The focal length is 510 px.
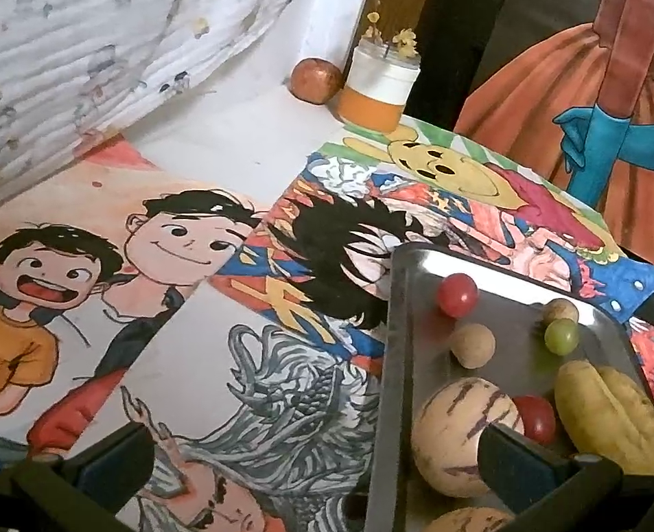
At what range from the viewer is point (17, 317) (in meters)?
0.216

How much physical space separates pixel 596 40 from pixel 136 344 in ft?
2.779

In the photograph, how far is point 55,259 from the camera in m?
0.261

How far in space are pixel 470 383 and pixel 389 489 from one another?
58 millimetres

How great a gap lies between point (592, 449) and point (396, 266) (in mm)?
174

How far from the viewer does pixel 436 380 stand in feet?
0.905

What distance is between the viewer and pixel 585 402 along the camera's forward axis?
25.7 centimetres

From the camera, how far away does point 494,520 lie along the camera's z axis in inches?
6.01

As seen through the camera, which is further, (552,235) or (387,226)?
(552,235)

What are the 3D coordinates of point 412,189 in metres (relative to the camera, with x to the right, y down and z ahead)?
(0.079, -0.071, 0.467)

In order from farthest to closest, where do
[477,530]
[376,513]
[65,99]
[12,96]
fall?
1. [65,99]
2. [12,96]
3. [376,513]
4. [477,530]

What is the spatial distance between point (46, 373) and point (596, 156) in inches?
35.23

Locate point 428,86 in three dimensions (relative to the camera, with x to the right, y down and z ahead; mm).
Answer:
(182, -324, 864)

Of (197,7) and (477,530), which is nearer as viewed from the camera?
(477,530)

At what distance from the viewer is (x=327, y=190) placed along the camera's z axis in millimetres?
439

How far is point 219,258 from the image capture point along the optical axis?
0.312 meters

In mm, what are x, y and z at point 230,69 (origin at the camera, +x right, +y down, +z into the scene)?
(-103, -215, 519)

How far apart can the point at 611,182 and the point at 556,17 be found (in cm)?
31.1

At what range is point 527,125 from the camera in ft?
2.729

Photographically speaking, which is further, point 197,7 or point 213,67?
point 213,67

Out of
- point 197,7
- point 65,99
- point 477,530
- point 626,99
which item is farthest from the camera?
point 626,99

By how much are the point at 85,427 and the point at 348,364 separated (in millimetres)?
137

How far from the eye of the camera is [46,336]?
215 mm
